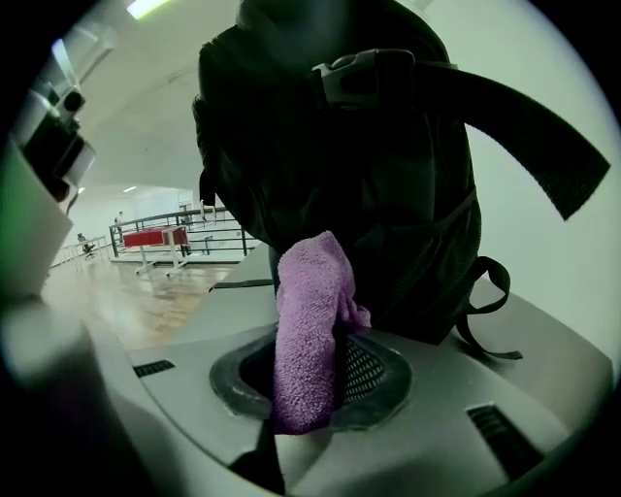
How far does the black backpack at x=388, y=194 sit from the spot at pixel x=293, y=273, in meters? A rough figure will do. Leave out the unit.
0.08
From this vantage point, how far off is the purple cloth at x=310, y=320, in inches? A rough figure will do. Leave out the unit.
3
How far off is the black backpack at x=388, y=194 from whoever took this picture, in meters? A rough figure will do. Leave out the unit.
0.09
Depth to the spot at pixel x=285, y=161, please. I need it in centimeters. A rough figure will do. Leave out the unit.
10
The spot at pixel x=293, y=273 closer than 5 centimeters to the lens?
no
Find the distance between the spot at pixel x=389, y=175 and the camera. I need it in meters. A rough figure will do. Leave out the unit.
0.08
